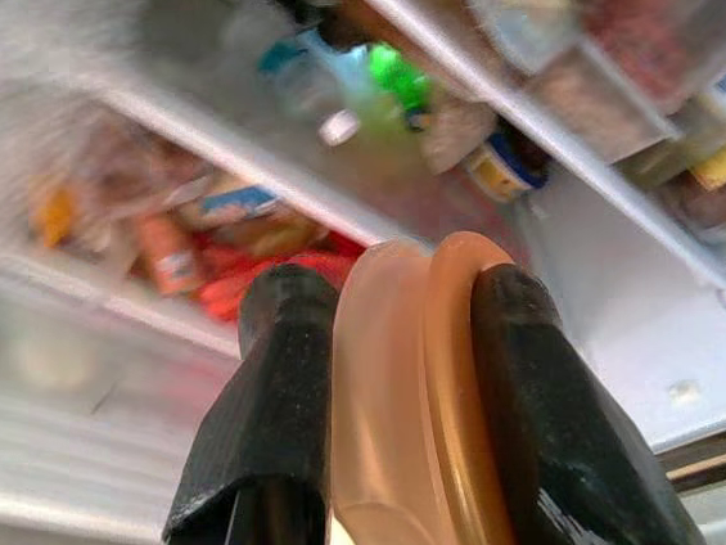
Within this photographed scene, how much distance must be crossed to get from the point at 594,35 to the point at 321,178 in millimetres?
211

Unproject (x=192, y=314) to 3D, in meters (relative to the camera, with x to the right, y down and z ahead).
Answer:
(-0.171, 0.042, 0.520)

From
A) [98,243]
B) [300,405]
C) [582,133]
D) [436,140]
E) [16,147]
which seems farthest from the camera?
[436,140]

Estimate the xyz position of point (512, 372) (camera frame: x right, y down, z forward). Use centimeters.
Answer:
(1.9, 1.3, 6.6)

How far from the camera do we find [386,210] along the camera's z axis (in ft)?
1.470

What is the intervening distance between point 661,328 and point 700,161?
0.561 ft

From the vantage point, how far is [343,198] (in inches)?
16.42

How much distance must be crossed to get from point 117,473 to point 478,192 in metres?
0.564

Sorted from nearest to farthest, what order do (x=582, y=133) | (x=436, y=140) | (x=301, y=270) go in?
(x=301, y=270)
(x=582, y=133)
(x=436, y=140)

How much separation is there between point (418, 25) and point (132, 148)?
22.2 cm

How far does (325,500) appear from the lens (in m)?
0.059

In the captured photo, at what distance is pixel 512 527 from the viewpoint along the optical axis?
6.1cm

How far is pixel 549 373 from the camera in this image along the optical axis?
65mm

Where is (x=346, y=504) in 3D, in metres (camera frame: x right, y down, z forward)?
(-0.002, 0.032, 0.072)

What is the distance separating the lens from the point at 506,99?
319mm

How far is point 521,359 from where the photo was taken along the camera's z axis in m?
0.067

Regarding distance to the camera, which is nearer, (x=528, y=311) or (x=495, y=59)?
(x=528, y=311)

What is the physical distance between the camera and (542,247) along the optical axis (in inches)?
25.15

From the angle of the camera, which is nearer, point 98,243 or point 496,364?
point 496,364

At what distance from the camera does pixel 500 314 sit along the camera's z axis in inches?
3.01

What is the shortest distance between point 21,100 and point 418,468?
25.0 cm

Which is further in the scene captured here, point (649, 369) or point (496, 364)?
point (649, 369)

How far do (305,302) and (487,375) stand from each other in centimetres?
3.2
